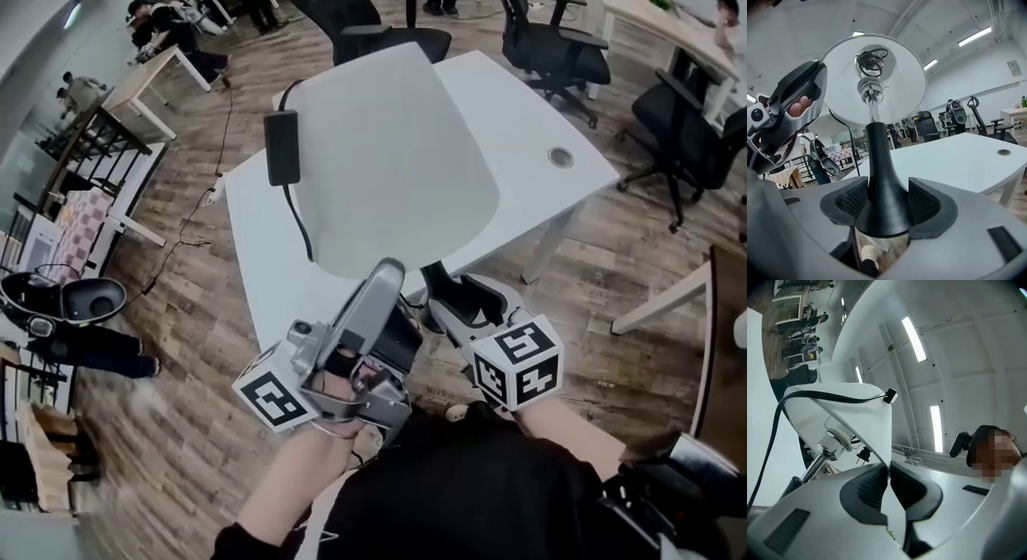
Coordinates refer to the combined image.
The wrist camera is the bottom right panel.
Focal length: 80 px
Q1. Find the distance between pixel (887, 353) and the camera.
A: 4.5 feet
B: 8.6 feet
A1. B

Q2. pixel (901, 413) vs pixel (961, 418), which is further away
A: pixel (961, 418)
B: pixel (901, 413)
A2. B

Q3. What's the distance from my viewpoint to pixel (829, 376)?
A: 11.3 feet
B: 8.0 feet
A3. A

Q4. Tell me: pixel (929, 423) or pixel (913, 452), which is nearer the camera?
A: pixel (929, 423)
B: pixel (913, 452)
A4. A

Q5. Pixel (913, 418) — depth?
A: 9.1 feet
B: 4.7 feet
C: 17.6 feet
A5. A

